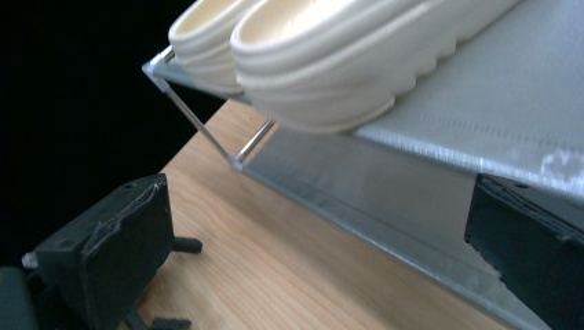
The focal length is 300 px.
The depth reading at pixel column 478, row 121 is 129 millimetres.
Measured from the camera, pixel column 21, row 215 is 628 millimetres away.
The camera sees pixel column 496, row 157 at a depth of 115 millimetres.
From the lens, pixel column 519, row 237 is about 70 millimetres away.
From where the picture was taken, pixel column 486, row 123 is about 128 millimetres away.
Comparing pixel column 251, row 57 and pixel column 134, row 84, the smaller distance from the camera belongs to pixel column 251, row 57.
